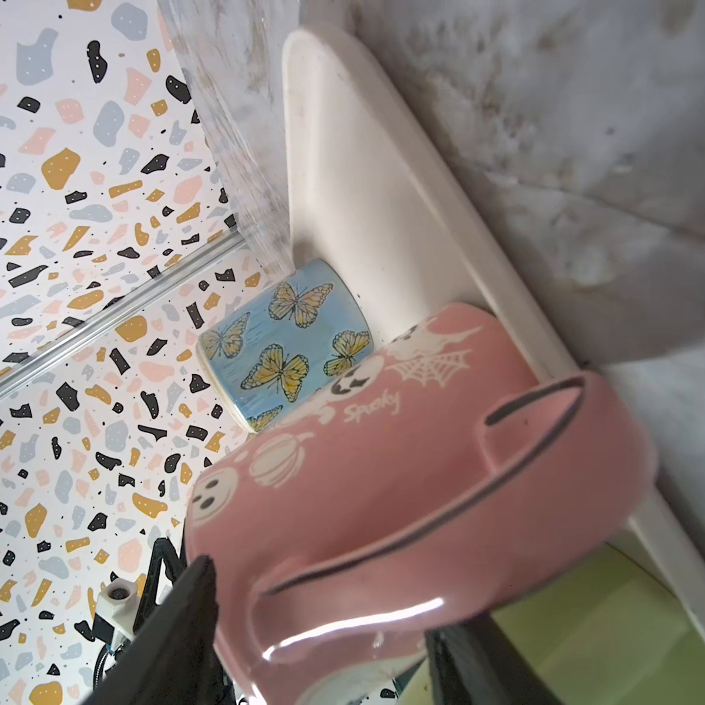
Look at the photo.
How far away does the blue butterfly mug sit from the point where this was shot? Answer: 27.7 cm.
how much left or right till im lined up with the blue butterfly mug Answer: Left: 2.0 cm.
